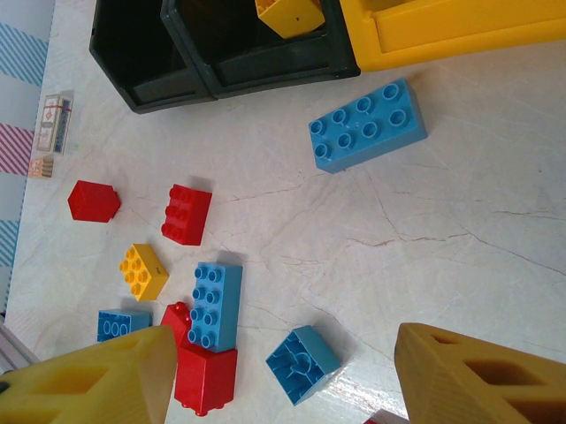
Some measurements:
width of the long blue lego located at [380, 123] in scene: 35 mm
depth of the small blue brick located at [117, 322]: 341 mm
